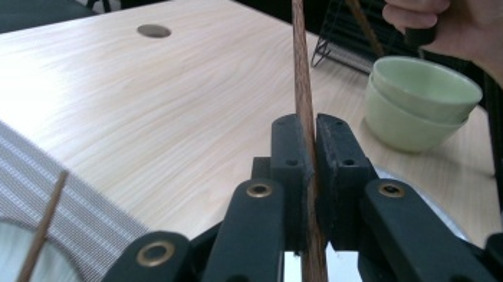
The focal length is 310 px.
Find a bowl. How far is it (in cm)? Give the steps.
Position in the image: (434, 102)
Endpoints: (373, 72), (475, 106)
Apparent span = √((475 − 373)² + (106 − 72)²) = 108 px
Actual span ≈ 10.9 cm
Distance = focal length × actual span ÷ apparent span = 310 × 10.9 ÷ 108 = 31.3 cm
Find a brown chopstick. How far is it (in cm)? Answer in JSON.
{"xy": [26, 271], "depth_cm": 15.7}
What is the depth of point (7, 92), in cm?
30.3
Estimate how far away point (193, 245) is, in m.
0.064
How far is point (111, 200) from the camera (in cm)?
23.9
